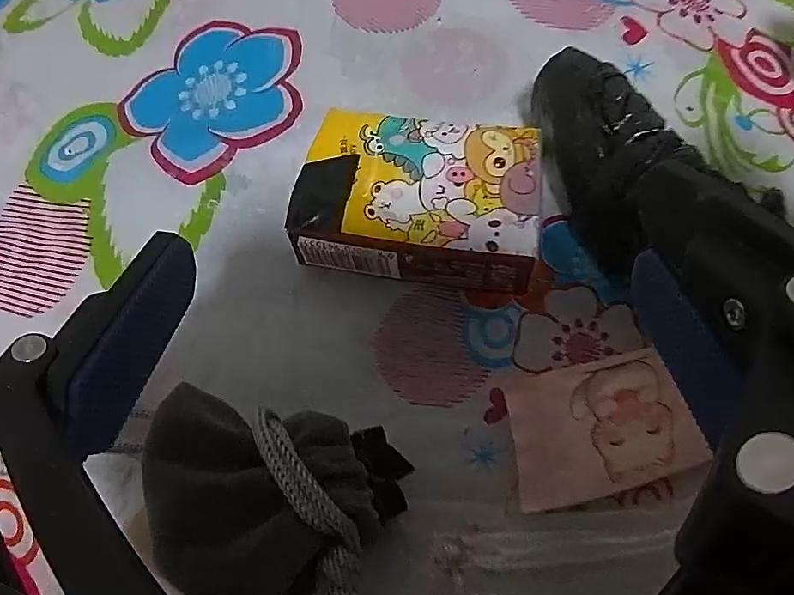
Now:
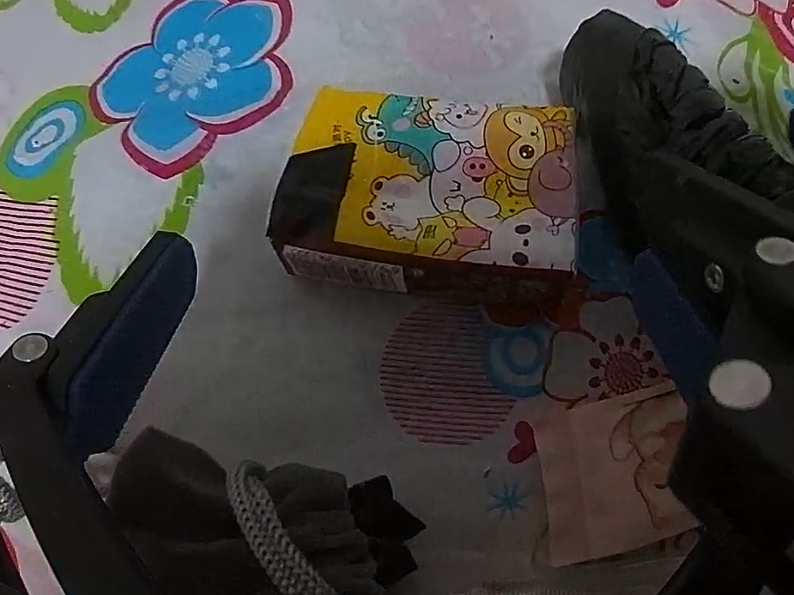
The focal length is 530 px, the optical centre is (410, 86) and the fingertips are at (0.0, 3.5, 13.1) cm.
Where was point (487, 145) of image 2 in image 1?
[467, 157]
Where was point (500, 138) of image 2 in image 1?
[477, 152]
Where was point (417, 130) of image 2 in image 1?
[410, 144]
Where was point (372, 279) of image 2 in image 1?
[372, 265]
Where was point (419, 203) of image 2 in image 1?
[411, 202]
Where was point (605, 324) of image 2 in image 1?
[567, 309]
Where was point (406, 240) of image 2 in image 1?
[400, 231]
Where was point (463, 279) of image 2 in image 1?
[446, 265]
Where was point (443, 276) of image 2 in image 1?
[429, 262]
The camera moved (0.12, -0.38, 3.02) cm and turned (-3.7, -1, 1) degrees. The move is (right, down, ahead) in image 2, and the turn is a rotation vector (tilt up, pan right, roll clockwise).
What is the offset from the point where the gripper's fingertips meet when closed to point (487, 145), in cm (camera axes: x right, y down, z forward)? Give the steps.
Match in image 1: (467, 157)
Lens distortion: small
Corrected for the turn = (467, 157) rotated by (3.7, 1, -1) degrees = (477, 121)
Parallax in y = 121 - 145 = -24 px
Pixels from centre = 121 - 86 = 35 px
Depth = (focal length × move down - pixels from centre × move ahead) / parallax = (530 × (-0.38) - 35 × 3.02) / (-24) = (-201.4 - 105.7) / (-24) = -307.1 / (-24) = 12.8 cm
Right of the camera = (x - centre x) × depth / focal length = (487 - 410) × 12.8 / 530 = 1.9 cm
Down from the camera = (y - centre y) × depth / focal length = (145 - 86) × 12.8 / 530 = 1.4 cm
From the fingertips = (right, down, depth) - fingertips = (1.9, 1.4, 12.8) - (0.0, 3.5, 13.1) = (1.9, -2.1, -0.3) cm
Would closing now pinch that exact spot? no
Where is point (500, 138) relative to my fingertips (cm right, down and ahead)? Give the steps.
Match in image 1: (477, 152)
Lens distortion: small
Corrected for the turn = (477, 152) rotated by (3.7, 1, -1) degrees = (487, 116)
Parallax in y = 116 - 138 = -22 px
Pixels from centre = 116 - 86 = 30 px
Depth = (focal length × move down - pixels from centre × move ahead) / parallax = (530 × (-0.38) - 30 × 3.02) / (-22) = (-201.4 - 90.6) / (-22) = -292 / (-22) = 13.3 cm
Right of the camera = (x - centre x) × depth / focal length = (500 - 410) × 13.3 / 530 = 2.3 cm
Down from the camera = (y - centre y) × depth / focal length = (138 - 86) × 13.3 / 530 = 1.3 cm
From the fingertips = (right, down, depth) - fingertips = (2.3, 1.3, 13.3) - (0.0, 3.5, 13.1) = (2.3, -2.2, 0.2) cm
Would closing now pinch that exact spot? no
